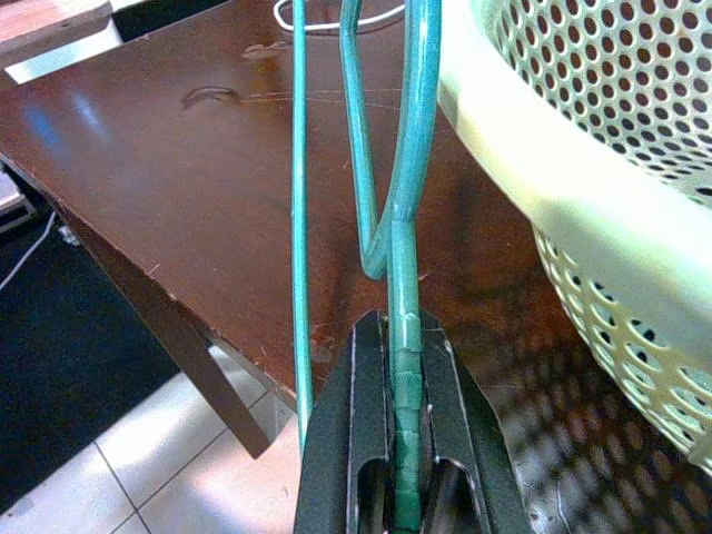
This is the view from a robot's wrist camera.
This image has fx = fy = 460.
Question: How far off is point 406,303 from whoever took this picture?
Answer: It's about 8.4 centimeters away.

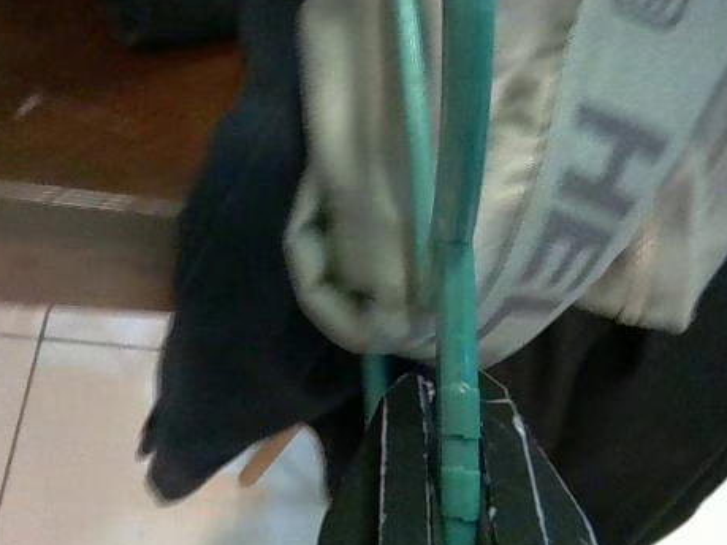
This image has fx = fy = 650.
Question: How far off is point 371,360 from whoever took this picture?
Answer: It's about 11.6 centimeters away.

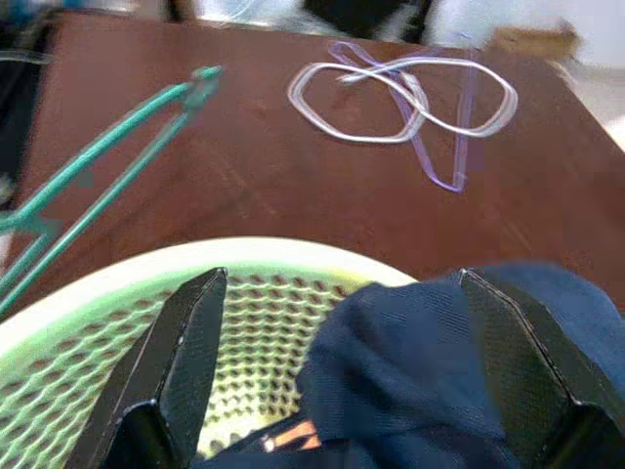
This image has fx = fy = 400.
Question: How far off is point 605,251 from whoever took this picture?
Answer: It's about 37.3 centimeters away.

